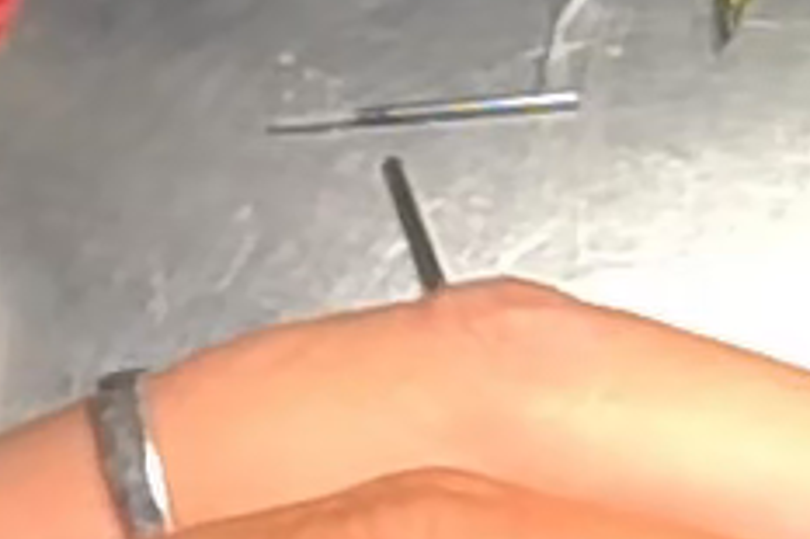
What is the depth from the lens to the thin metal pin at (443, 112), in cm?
29.3
